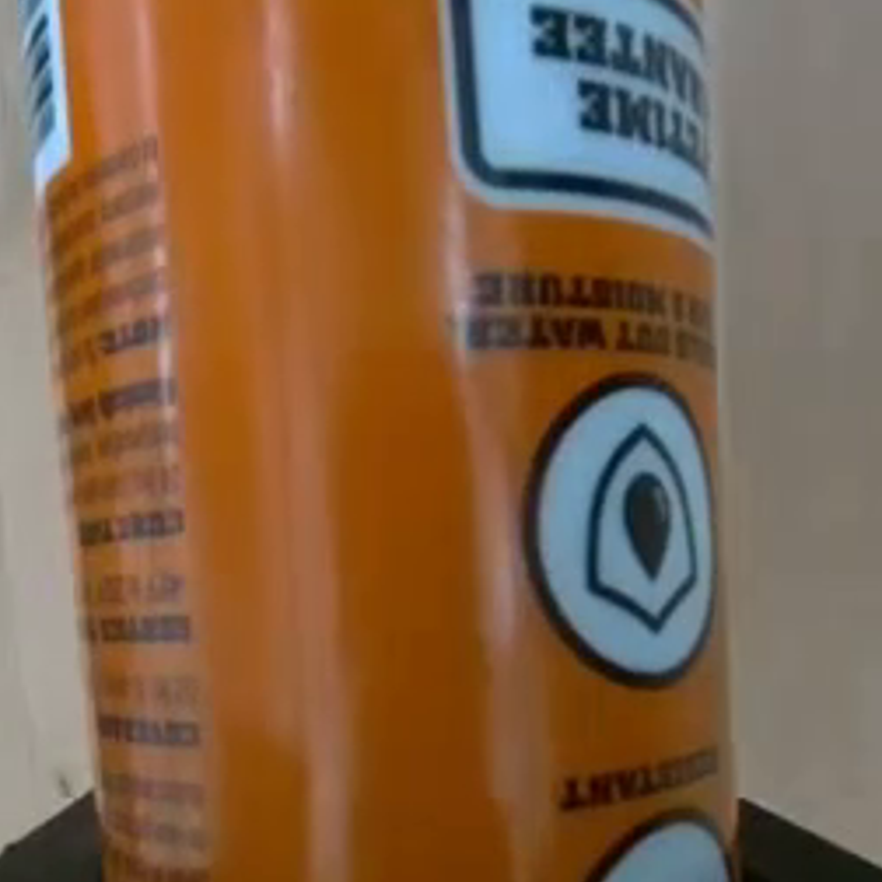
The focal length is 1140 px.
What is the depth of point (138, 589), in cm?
7.3
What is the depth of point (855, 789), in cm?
17.3
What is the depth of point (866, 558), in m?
0.17
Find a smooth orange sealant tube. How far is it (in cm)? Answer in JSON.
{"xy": [376, 148], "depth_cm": 6.5}
